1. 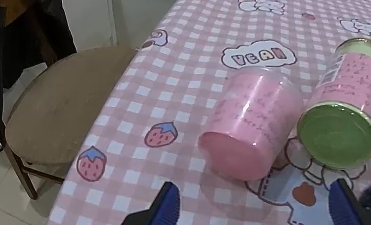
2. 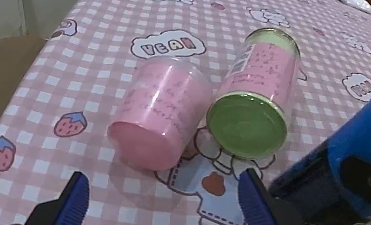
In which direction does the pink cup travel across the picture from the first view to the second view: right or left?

left

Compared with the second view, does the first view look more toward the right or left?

left

